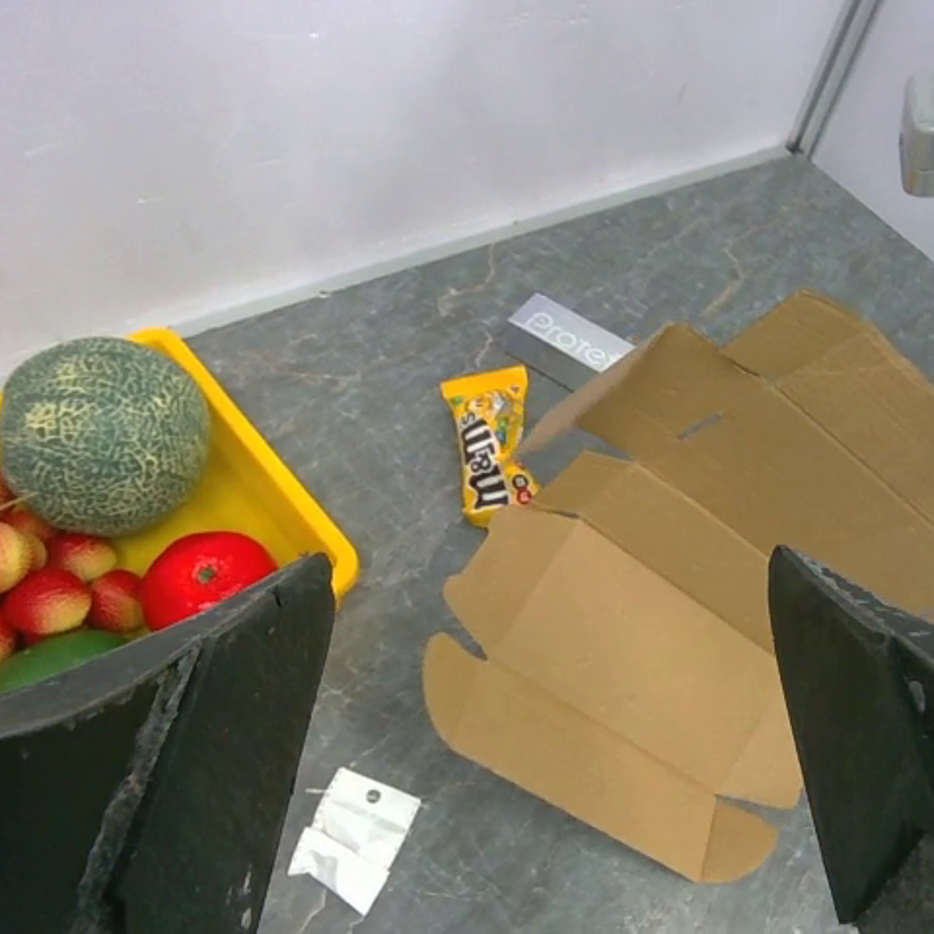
### Centered and lined up on top of the netted melon, would the small white packet @ (349, 845) extend past both ends of it?
No

### Is this statement false or true: the small white packet @ (349, 845) is not to the left of the netted melon?
True

### Could the robot's hand less easily wrap fully around the netted melon than around the small white packet @ (349, 845)?
Yes

### If a cover slid in from the right edge of the image, would the netted melon be hidden before or after the small white packet @ (349, 845)?
After

### A curtain is raised over the photo from its bottom edge. Which of the netted melon or the small white packet @ (349, 845) gets covered first?
The small white packet

